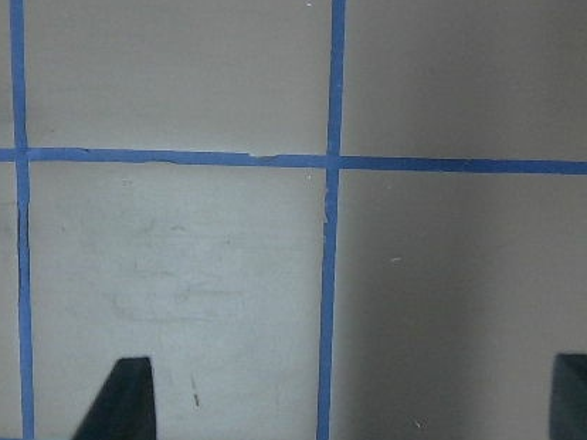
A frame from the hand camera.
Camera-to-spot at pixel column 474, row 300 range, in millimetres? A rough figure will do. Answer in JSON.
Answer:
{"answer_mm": 515}
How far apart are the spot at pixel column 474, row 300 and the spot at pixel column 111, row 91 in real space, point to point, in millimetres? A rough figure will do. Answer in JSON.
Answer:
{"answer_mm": 322}
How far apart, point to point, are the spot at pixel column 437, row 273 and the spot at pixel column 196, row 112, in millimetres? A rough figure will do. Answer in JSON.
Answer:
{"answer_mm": 222}
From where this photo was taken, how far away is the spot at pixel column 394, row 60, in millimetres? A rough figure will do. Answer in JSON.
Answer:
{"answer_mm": 491}
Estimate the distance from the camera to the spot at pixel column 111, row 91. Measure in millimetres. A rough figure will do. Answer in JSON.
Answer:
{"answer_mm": 505}
